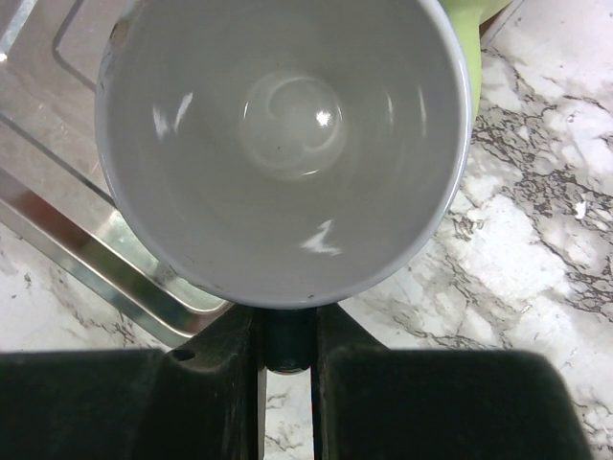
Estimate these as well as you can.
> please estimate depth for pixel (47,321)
22 centimetres
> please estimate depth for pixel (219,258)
10 centimetres
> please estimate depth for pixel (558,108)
18 centimetres
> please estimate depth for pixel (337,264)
10 centimetres
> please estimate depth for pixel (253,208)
11 centimetres
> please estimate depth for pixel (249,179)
11 centimetres
